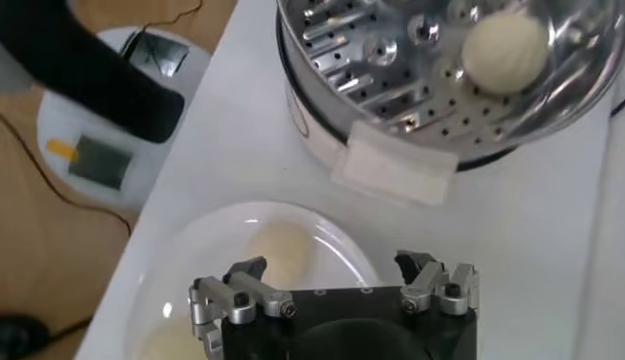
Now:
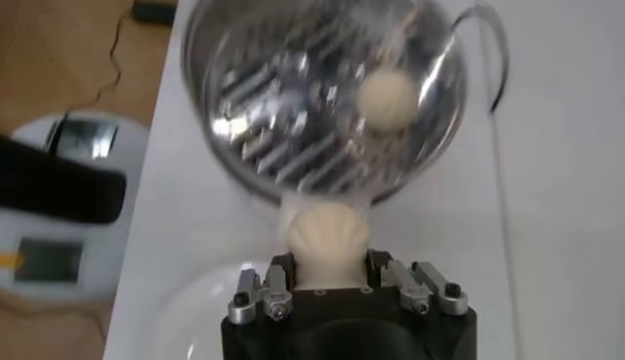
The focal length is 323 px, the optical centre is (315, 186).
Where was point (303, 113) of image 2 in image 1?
[393, 46]
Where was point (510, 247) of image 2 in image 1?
[587, 276]
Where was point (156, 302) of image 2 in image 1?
[184, 219]
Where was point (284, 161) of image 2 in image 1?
[362, 94]
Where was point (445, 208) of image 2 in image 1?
[520, 210]
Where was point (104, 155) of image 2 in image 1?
[170, 74]
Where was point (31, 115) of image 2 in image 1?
[115, 24]
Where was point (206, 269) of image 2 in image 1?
[241, 200]
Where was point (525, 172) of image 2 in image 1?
out of view
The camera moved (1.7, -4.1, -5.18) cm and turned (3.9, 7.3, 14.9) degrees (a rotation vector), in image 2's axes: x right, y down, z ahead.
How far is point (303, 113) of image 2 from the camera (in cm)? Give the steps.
Same point in image 1: (393, 46)
Lens distortion: small
Without the rotation = (393, 46) rotated by (-3.9, -7.3, -14.9) degrees = (316, 64)
Shift in y = 64 - 113 = -49 px
Pixels from centre = 64 - 186 = -122 px
Depth = (focal length * move down - pixels from centre * move ahead) / shift = (323 * (-4.1) - (-122) * (-5.18)) / (-49) = (-1324.3 - 631.96) / (-49) = -1956.26 / (-49) = 39.9 cm
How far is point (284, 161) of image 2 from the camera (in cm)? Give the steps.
Same point in image 1: (362, 94)
Lens distortion: small
Without the rotation = (362, 94) rotated by (-3.9, -7.3, -14.9) degrees = (299, 114)
Shift in y = 114 - 161 = -47 px
Pixels from centre = 114 - 186 = -72 px
Depth = (focal length * move down - pixels from centre * move ahead) / shift = (323 * (-4.1) - (-72) * (-5.18)) / (-47) = (-1324.3 - 372.96) / (-47) = -1697.26 / (-47) = 36.1 cm
